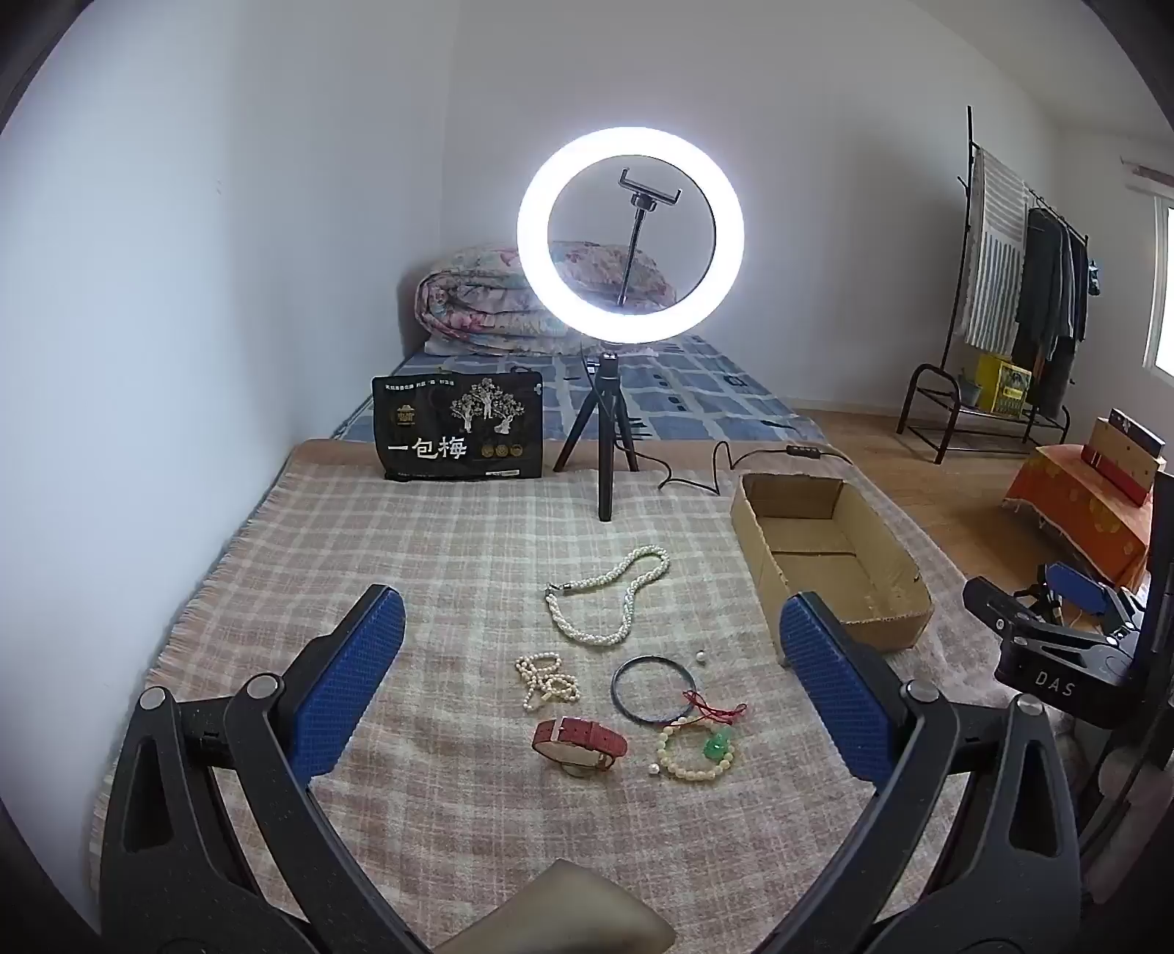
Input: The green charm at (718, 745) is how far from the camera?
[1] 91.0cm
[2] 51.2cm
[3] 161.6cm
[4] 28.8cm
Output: 4
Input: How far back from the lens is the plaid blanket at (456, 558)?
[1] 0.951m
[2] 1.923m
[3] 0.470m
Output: 3
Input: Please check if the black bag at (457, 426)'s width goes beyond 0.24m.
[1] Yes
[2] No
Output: 2
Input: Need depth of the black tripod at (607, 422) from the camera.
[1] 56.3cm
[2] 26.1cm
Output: 1
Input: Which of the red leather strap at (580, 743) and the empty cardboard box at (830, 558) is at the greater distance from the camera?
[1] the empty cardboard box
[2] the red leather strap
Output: 1
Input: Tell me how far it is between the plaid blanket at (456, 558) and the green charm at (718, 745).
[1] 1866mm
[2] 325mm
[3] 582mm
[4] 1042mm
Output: 2
